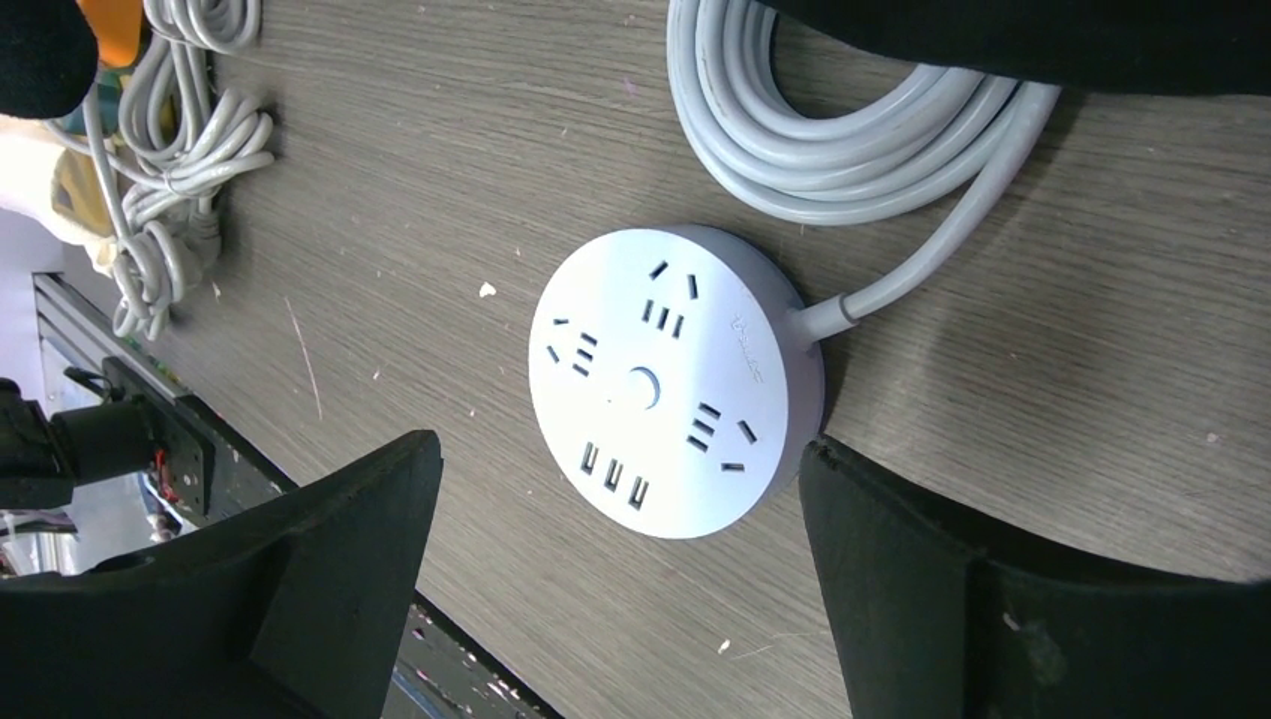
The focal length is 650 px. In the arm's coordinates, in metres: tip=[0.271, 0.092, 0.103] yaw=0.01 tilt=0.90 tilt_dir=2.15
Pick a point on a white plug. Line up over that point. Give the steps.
White plug: pixel (676, 370)
Spot straight below the gripper: (732, 400)
Error right in the picture ≈ -0.020 m
Error up in the picture ≈ 0.007 m
Picture right, in the arm's axes = (cos(yaw), sin(yaw)) = (cos(0.01), sin(0.01)) = (1.000, 0.010)
Picture up, in the arm's axes = (-sin(yaw), cos(yaw)) = (-0.010, 1.000)
Move = error right · picture right + error up · picture up = -0.020 · (1.000, 0.010) + 0.007 · (-0.010, 1.000) = (-0.020, 0.007) m
Goal = tip + move = (0.271, 0.092) + (-0.020, 0.007) = (0.251, 0.099) m
Length of the move = √((-0.020)² + 0.007²) = 0.021 m
Lined up before the move (within 0.02 m)? 0.021 ≥ 0.02, so no
